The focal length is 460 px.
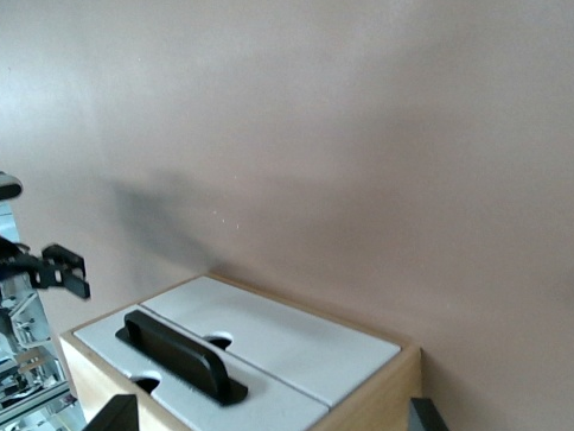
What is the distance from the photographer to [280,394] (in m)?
0.37

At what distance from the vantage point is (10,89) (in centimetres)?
108.3

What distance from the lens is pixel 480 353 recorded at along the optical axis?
0.36 m

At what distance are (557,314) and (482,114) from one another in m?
0.15

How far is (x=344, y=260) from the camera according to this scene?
17.79 inches

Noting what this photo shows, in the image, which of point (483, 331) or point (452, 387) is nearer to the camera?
point (483, 331)

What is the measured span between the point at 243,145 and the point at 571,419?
0.40 m

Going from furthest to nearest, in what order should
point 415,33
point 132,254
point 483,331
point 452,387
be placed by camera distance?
point 132,254
point 452,387
point 483,331
point 415,33

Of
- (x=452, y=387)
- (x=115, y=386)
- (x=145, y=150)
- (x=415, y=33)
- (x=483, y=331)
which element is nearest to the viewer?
(x=415, y=33)

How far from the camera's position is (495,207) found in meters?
0.32

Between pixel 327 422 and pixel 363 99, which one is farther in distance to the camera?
pixel 363 99

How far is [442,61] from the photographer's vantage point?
32.4 centimetres

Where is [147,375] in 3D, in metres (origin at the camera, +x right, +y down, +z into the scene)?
(-0.131, 0.151, 0.430)

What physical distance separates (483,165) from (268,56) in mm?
234

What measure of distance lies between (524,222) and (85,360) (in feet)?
1.42

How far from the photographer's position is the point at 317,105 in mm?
422

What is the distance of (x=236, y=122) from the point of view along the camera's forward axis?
0.52 meters

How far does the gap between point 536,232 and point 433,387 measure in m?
0.19

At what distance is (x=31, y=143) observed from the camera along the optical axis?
3.565 feet

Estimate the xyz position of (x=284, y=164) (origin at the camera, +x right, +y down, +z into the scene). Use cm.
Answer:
(-0.3, -5.2, 47.8)

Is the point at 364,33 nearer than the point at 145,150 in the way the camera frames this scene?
Yes

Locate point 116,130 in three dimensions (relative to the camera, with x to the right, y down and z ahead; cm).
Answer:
(-26.7, -13.4, 74.1)

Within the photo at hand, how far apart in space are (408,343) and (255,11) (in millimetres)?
346
